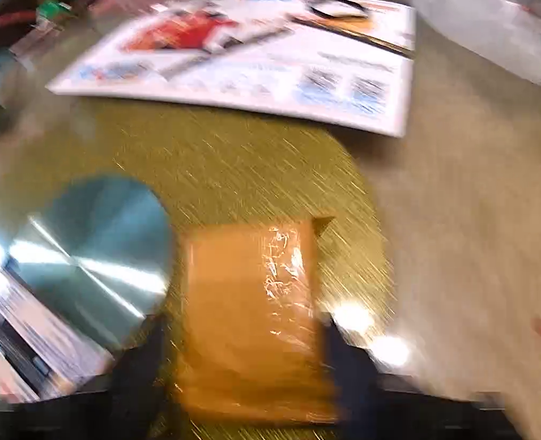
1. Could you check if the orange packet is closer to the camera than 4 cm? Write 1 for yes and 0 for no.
0
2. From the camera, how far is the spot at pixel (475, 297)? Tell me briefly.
14 cm.
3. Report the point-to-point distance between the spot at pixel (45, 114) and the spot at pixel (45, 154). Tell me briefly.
Roughly 12 cm.
